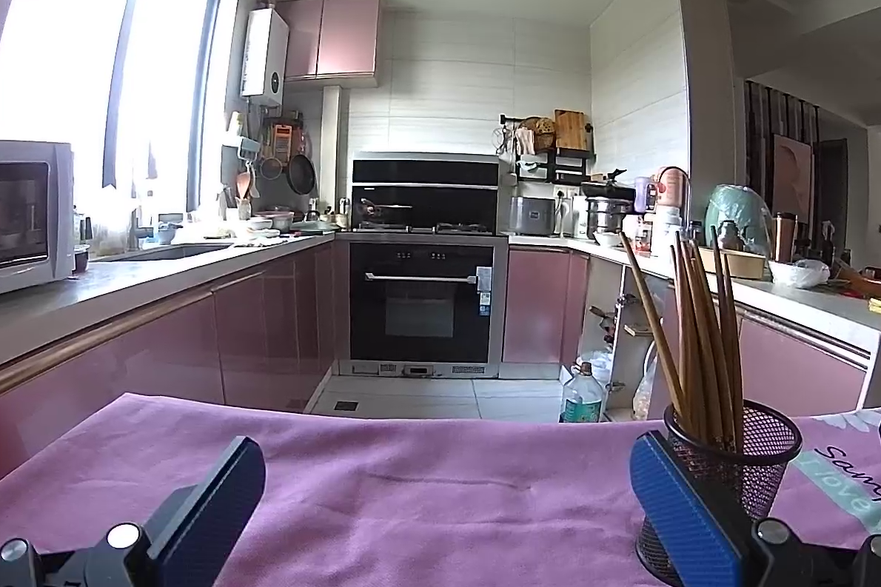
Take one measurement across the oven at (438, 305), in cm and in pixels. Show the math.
Actual size ≈ 80.4 cm
Edges: (350, 301), (503, 308)
Size in the image = sqrt((503 - 350)^2 + (308 - 301)^2) = 153 px
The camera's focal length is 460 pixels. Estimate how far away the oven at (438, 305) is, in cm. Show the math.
Distance from the camera = focal length * actual size / size in the image = 460 * 80.4 / 153 = 241.7 cm
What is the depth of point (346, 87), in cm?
258.9
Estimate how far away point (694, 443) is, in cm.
20.6
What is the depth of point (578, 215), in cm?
238.7
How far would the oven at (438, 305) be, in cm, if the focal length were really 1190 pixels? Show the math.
Distance from the camera = focal length * actual size / size in the image = 1190 * 80.4 / 153 = 625.3 cm
